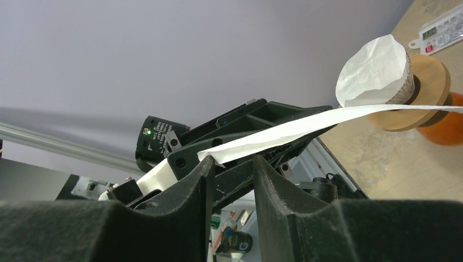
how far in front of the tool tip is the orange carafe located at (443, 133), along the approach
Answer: 16.0 cm from the fingertips.
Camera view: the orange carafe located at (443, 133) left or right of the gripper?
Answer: Right!
